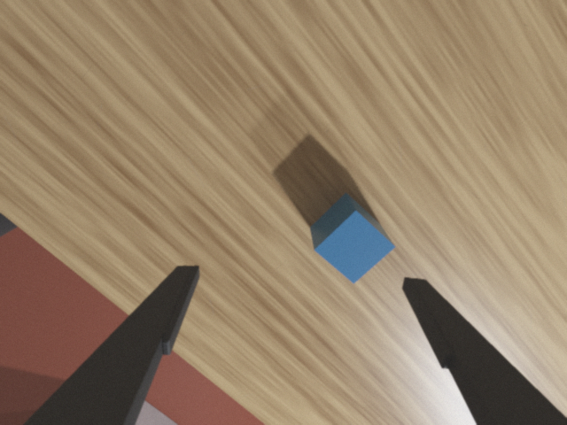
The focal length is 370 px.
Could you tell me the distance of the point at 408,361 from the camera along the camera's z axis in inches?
11.32

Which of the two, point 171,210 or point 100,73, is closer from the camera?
point 100,73

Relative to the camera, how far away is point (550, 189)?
0.239 m

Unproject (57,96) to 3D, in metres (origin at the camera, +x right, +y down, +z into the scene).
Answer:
(-0.132, -0.068, 0.216)

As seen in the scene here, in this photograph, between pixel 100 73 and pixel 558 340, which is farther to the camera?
pixel 558 340

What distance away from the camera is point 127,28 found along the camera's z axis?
204mm

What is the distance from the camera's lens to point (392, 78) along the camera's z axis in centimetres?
21.4

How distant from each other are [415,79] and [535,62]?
0.224 ft

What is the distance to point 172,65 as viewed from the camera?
211 mm

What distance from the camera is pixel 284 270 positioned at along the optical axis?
25.8 cm

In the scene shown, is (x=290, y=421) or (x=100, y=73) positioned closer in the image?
(x=100, y=73)

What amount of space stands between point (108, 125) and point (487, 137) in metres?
0.231

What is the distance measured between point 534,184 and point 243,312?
21.4 centimetres

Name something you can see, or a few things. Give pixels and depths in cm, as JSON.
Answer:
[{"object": "block", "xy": [350, 238], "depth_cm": 21.3}]

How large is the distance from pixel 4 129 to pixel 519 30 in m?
0.304

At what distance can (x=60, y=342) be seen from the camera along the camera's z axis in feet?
4.248

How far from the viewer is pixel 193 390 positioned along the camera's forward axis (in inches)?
54.27

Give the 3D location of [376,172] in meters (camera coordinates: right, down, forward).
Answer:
(0.059, -0.026, 0.234)
